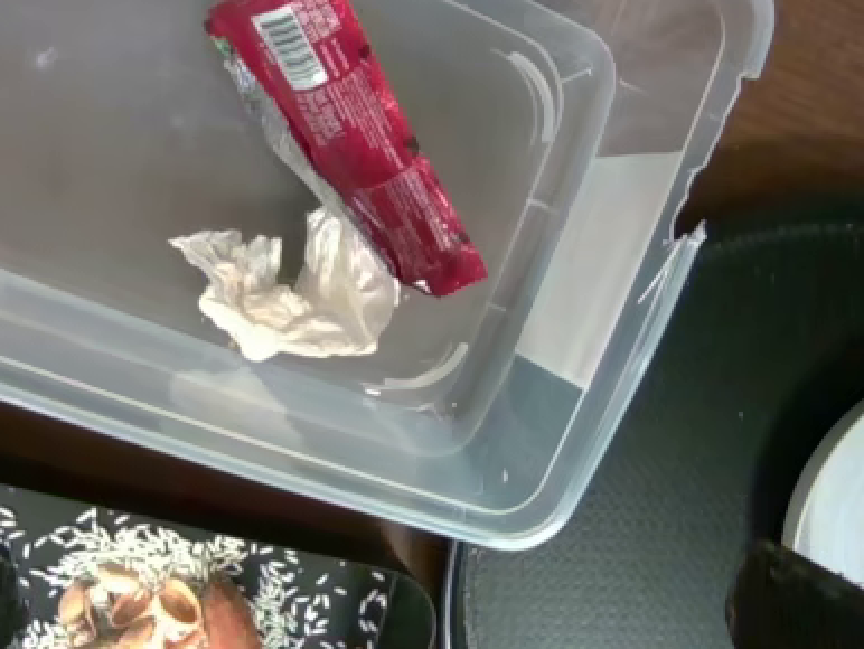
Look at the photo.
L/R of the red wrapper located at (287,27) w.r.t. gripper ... left
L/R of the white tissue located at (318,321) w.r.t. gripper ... left
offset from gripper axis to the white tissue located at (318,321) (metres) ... left: 0.023 and down: 0.047
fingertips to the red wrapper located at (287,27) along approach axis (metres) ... 0.220
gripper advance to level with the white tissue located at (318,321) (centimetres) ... 17.4
